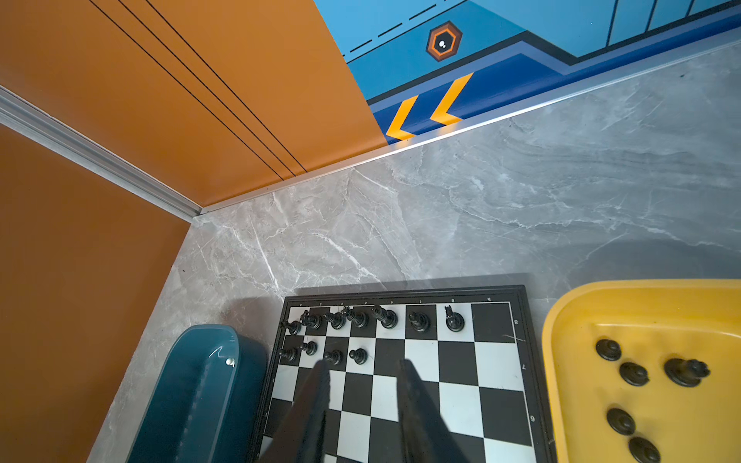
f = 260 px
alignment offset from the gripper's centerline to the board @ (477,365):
4.4 in right, 5.3 in down
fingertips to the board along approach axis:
3.9 in
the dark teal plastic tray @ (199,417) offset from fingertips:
9.6 in left, 13.2 in down, 6.7 in forward
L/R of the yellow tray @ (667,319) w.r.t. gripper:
Right
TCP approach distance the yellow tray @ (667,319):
3.4 in
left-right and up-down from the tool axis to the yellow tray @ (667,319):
9.5 in right, 2.6 in down
